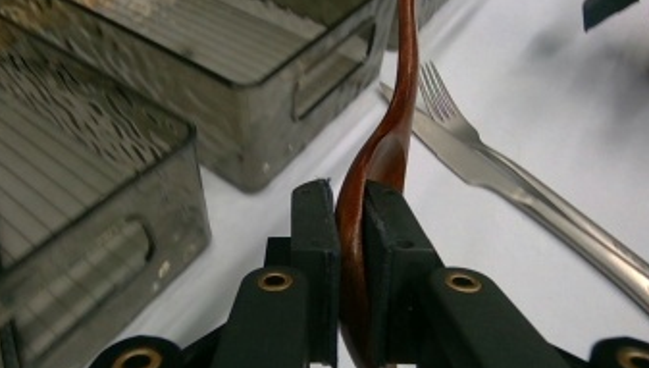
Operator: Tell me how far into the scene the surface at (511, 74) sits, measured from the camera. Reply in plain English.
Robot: The depth at the surface at (511, 74) is 33.2 cm.
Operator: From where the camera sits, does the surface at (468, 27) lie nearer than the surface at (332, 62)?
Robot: No.
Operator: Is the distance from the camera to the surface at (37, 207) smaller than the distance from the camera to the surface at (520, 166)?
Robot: Yes.
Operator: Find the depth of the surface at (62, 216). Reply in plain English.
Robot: The depth of the surface at (62, 216) is 21.5 cm.
